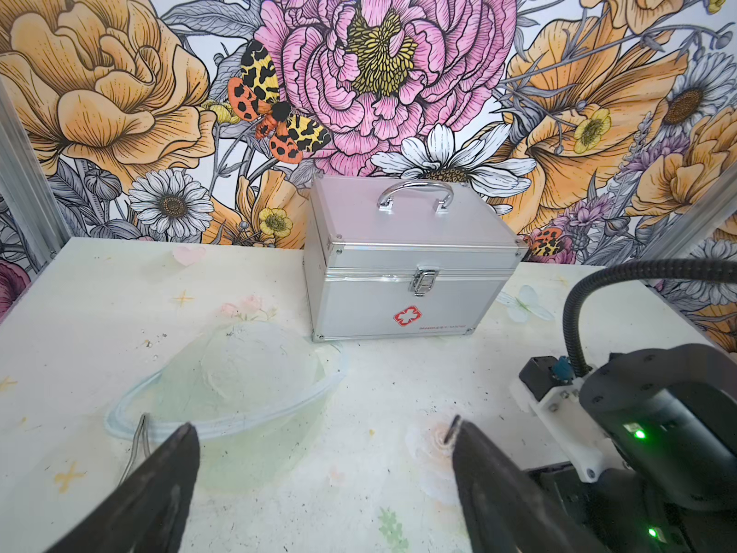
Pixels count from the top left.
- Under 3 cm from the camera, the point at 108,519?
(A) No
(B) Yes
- (A)
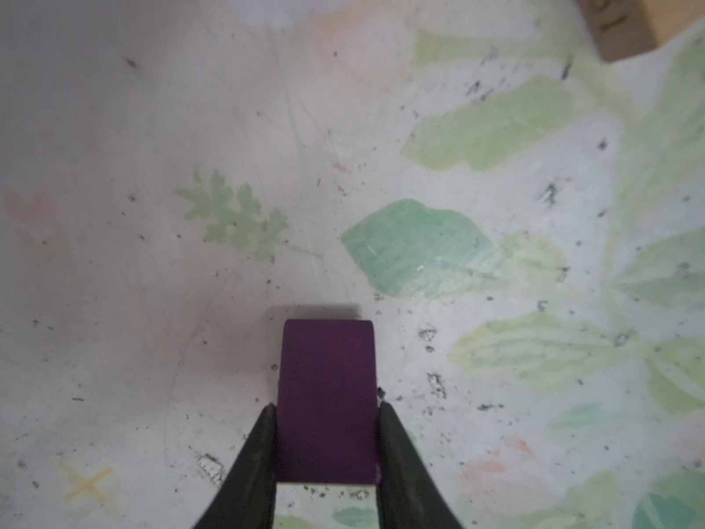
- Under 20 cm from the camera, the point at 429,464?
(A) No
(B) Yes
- (B)
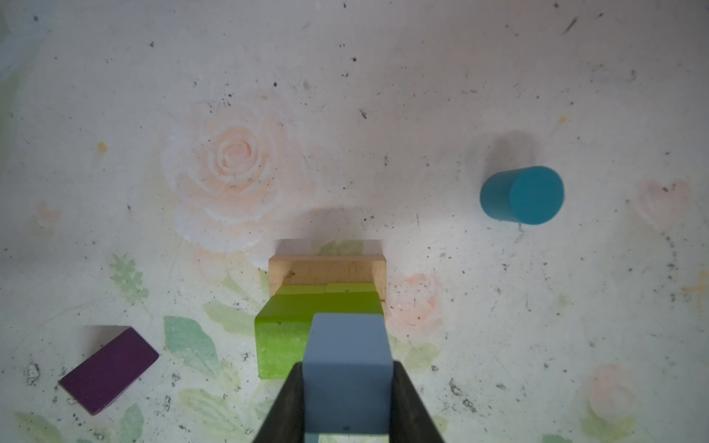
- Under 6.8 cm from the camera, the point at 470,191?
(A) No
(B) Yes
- (A)
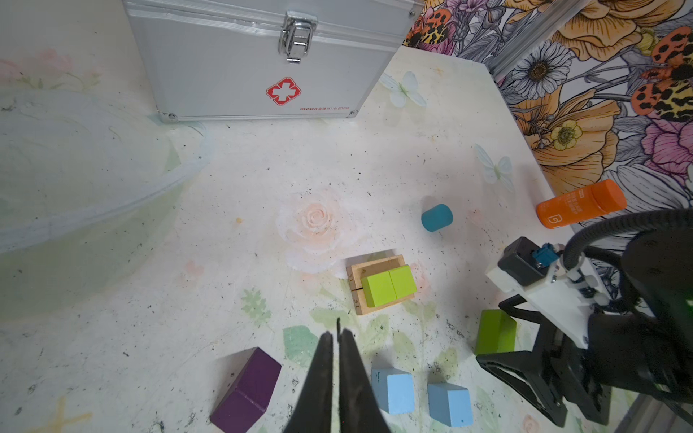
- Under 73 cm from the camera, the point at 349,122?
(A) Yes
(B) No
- (A)
